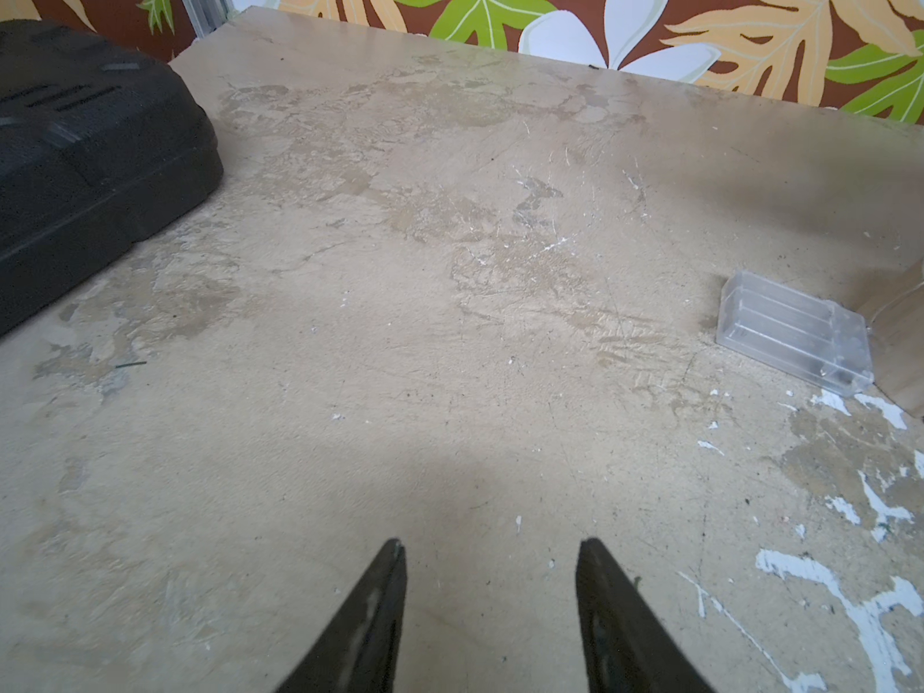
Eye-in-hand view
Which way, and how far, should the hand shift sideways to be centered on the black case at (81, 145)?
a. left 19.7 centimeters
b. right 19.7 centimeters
a
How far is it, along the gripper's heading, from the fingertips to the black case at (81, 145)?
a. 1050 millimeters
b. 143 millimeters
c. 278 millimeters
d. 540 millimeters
b
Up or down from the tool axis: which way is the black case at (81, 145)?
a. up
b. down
a
